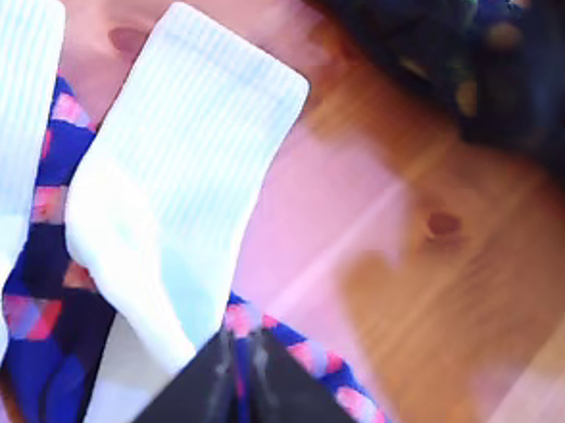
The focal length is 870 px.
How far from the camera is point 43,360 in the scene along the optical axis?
0.918ft

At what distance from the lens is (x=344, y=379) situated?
31.4 centimetres

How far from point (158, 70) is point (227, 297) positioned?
0.316ft

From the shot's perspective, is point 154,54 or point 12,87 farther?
point 154,54

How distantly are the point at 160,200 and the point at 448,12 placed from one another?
15.3 centimetres

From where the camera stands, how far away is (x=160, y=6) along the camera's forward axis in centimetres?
36.4

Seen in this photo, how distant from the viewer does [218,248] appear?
1.059 feet

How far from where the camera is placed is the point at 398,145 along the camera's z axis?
38.8 cm

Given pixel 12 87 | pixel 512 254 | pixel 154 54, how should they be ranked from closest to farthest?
1. pixel 12 87
2. pixel 154 54
3. pixel 512 254

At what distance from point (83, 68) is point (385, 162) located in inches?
5.35

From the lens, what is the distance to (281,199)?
35.7 cm

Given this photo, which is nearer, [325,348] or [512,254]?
[325,348]

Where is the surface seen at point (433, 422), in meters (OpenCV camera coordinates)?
(0.058, 0.082, 0.351)

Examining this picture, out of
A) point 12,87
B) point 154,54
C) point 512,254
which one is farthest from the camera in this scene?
point 512,254

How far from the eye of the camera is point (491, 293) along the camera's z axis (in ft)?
1.25

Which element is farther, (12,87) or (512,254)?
(512,254)

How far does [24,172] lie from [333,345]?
136 mm

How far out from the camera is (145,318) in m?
0.26

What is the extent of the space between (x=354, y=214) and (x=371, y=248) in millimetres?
16

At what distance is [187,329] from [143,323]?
0.04 m

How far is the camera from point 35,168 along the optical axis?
0.30 metres

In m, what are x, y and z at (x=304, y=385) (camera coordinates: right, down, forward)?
(0.003, 0.022, 0.111)

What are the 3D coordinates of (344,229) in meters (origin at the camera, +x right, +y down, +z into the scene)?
(0.026, 0.007, 0.364)
